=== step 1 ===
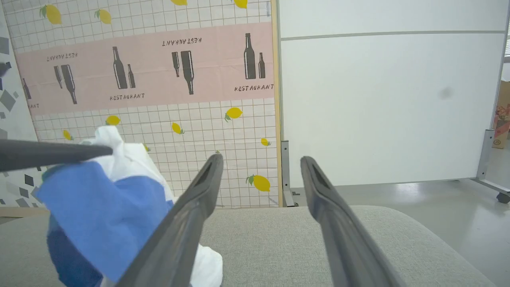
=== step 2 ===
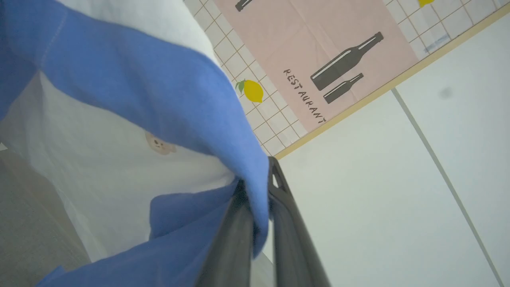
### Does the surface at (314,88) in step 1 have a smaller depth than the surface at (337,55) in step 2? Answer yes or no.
no

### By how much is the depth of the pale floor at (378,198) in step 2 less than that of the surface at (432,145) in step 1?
12.2 inches

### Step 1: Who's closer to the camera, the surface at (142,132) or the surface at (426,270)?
the surface at (426,270)

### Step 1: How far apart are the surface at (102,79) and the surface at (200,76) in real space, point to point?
approximately 18.3 inches

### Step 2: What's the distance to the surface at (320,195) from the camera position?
approximately 30.7 inches

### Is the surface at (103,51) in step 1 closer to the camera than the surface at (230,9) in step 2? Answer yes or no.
no

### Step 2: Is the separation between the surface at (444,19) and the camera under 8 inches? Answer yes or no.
no

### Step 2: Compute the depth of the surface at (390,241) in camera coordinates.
approximately 30.6 inches

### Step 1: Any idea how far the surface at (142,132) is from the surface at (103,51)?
approximately 15.6 inches

